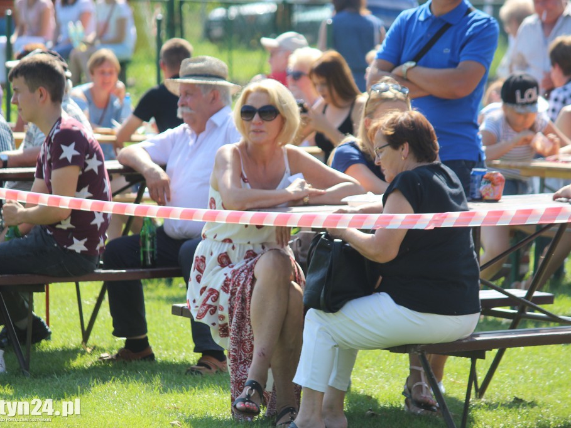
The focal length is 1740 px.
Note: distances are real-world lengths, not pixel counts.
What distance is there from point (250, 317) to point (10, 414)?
120 centimetres

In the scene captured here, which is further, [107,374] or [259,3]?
[259,3]

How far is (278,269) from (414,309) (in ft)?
3.49

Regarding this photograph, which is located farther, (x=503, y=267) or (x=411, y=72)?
(x=503, y=267)

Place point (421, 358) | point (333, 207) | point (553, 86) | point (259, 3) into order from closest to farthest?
point (421, 358) → point (333, 207) → point (553, 86) → point (259, 3)

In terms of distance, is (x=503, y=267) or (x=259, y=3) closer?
(x=503, y=267)

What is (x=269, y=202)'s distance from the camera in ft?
26.9

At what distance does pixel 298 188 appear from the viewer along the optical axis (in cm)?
834

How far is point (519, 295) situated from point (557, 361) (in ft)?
5.02

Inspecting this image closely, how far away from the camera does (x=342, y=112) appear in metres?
13.7

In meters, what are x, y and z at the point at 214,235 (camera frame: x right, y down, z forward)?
(-0.35, 0.10, 8.55)

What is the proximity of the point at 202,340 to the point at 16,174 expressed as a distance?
1.45 metres

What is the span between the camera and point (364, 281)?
724 cm

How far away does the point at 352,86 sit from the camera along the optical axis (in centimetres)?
1355

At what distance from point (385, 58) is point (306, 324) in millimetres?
3381

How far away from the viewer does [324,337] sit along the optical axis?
23.7 feet

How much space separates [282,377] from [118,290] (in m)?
2.56

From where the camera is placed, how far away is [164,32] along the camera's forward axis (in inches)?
1065

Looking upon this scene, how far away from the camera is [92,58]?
17555 millimetres

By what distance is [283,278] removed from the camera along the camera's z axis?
7.85 meters

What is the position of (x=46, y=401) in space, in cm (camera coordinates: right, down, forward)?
(-115, 91, 840)

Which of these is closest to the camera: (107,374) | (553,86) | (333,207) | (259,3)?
(333,207)

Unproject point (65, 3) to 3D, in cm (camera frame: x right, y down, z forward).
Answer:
(-314, -301, 2482)
